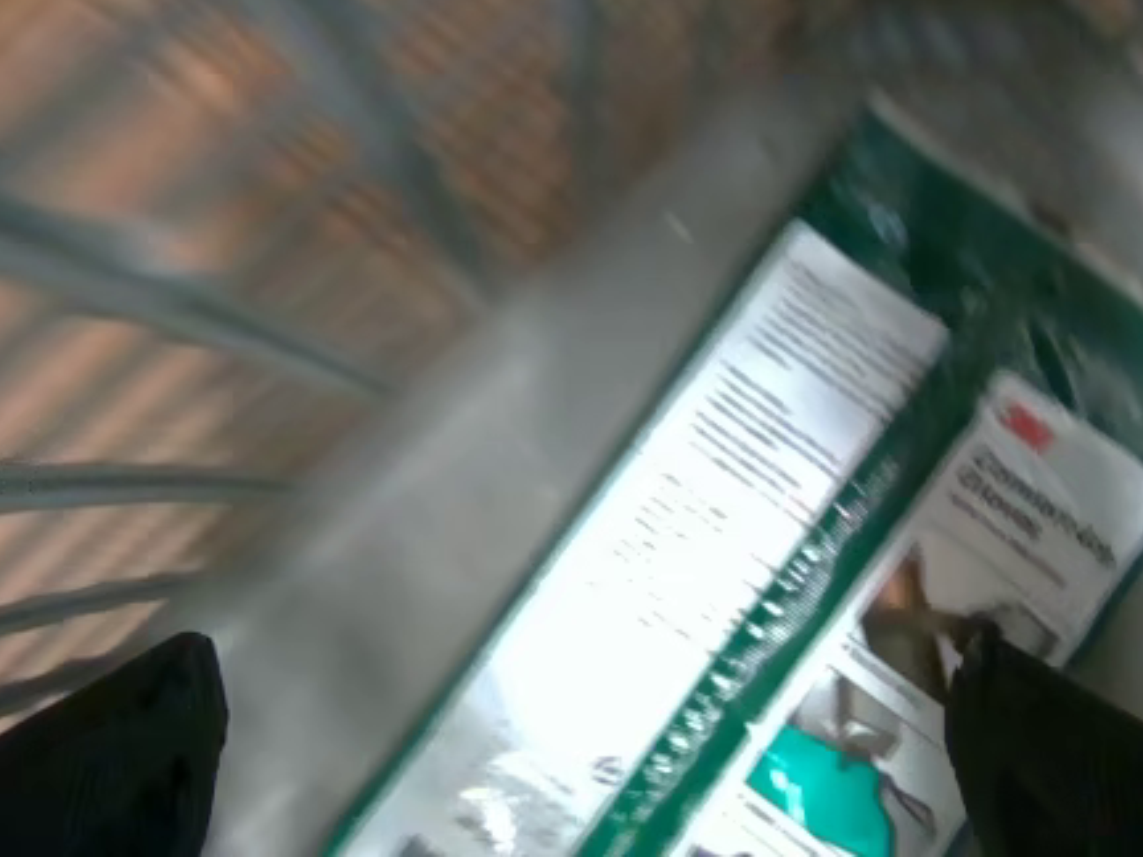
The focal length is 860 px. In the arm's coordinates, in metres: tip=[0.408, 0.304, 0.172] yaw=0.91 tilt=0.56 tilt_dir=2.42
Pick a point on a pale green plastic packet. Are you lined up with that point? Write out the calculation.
Pale green plastic packet: pixel (498, 786)
Going straight down, the gripper lands at: (552, 556)
Gap right in the image ≈ -0.013 m
Gap up in the image ≈ -0.061 m
Image right, in the arm's axes = (cos(yaw), sin(yaw)) = (cos(0.91), sin(0.91)) = (0.614, 0.790)
Image up, in the arm's axes = (-sin(yaw), cos(yaw)) = (-0.790, 0.614)
Move = gap right * image right + gap up * image up = -0.013 * (0.614, 0.790) + (-0.061) * (-0.790, 0.614) = (0.040, -0.048) m
Goal = tip + move = (0.408, 0.304) + (0.040, -0.048) = (0.448, 0.256) m
Distance to move = sqrt(0.040^2 + (-0.048)^2) = 0.062 m
Lined up (within 0.02 m)? 0.062 >= 0.02, so no
